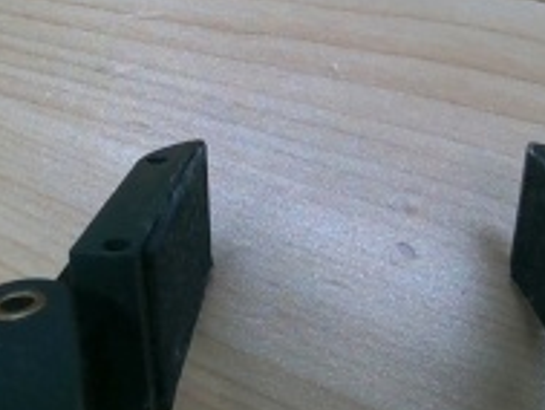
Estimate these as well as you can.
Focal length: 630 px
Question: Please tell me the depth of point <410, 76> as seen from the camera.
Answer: Point <410, 76> sits about 12.4 centimeters away.

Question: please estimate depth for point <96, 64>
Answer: Roughly 13.0 centimeters from the viewpoint.

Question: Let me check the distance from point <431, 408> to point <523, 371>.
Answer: The distance is about 1.6 centimeters.

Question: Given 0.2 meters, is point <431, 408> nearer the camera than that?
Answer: yes

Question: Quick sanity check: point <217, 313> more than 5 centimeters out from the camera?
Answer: yes

